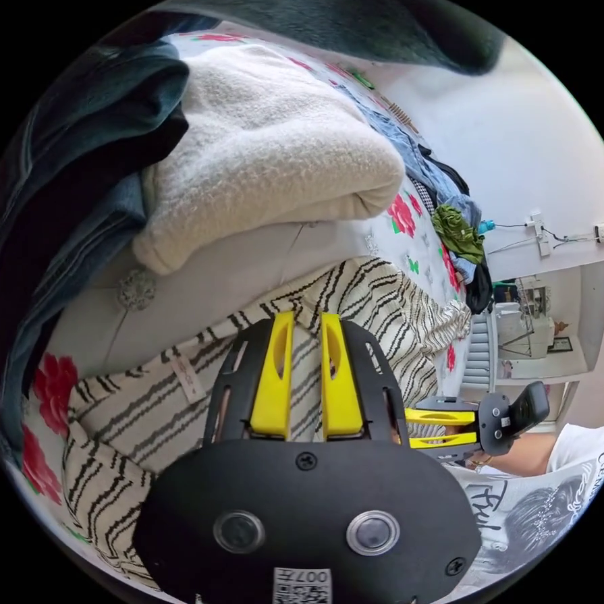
I want the one farther from the camera, the surface at (238, 401) or the surface at (450, 205). Tell me briefly.
The surface at (450, 205) lies farther out.
So how far away from us is the surface at (457, 188) in this picture? Tell me briefly.
I'd estimate 55.8 cm.
The surface at (208, 364) and the surface at (322, 216): which is further from the camera? Tell me briefly.
It would be the surface at (322, 216).
I'd like the distance from the camera to the surface at (350, 167). Tell me briefly.
About 12.2 cm.
How far into the scene is the surface at (343, 304), counting from the camera? Tell me briefly.
Roughly 21.3 cm from the viewpoint.
Taking depth into account, what's the distance between the surface at (208, 364) and the surface at (457, 188)? Tell me briefly.
roughly 100.6 cm
Find the distance between the surface at (238, 401) and the surface at (343, 304). Tell me briefly.
16.7 cm
